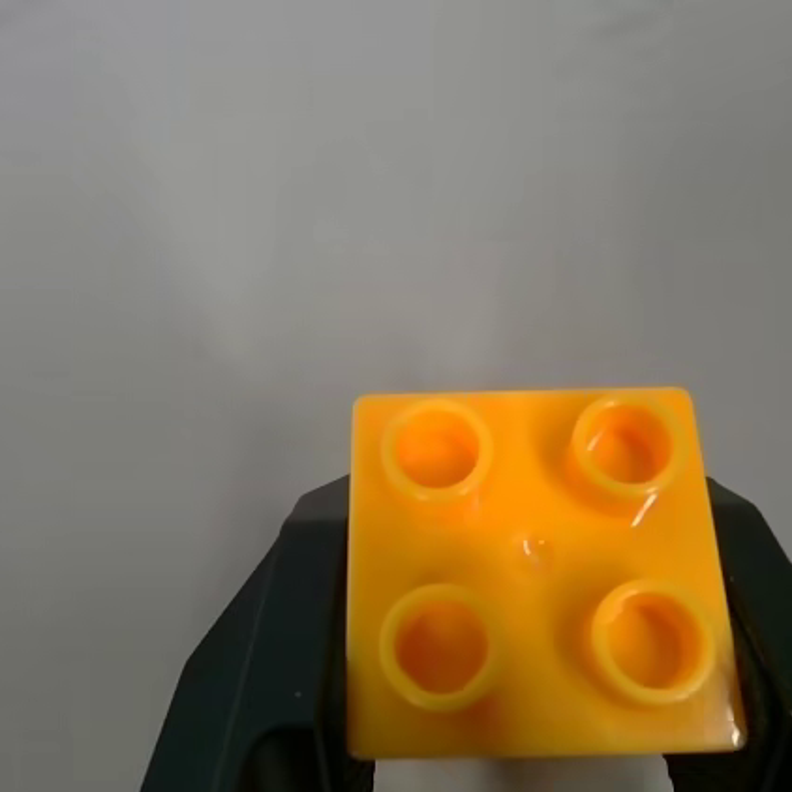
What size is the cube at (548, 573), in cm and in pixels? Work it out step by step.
Real span ≈ 3.4 cm
Opposite edges: (349, 576), (721, 571)
Apparent span = √((721 − 349)² + (576 − 571)²) = 372 px
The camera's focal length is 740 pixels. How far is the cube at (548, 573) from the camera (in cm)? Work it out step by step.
Depth = focal length × real span / apparent span = 740 × 3.4 / 372 = 6.8 cm
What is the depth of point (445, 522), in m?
0.07
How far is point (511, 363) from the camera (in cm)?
12.6
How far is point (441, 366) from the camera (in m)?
0.13
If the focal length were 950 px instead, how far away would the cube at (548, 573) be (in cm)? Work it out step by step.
Depth = focal length × real span / apparent span = 950 × 3.4 / 372 = 8.7 cm
